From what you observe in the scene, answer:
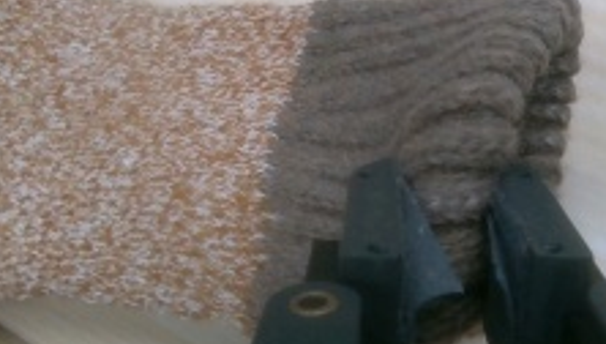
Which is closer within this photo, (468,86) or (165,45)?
(468,86)

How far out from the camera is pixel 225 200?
128mm

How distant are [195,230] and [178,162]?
0.057 feet

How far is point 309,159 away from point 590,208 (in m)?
0.09

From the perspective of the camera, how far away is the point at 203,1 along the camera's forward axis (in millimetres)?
210

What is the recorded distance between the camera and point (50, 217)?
13.9 cm

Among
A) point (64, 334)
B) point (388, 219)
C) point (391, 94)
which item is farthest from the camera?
point (64, 334)

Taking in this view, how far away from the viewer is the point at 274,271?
121 millimetres

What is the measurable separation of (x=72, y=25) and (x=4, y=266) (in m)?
0.07

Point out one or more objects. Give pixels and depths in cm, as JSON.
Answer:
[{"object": "sock", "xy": [80, 113], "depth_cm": 15.4}]

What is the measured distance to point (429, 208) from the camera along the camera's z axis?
9.2 cm

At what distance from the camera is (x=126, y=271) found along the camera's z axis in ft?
0.43

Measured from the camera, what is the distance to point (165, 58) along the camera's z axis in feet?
0.51

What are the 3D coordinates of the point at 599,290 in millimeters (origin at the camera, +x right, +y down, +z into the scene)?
(35, 14, 67)

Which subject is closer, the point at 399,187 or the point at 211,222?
the point at 399,187

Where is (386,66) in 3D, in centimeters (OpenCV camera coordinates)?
(1.8, -2.2, 12.6)

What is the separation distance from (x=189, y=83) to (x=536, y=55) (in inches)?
3.27

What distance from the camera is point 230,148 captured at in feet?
0.44
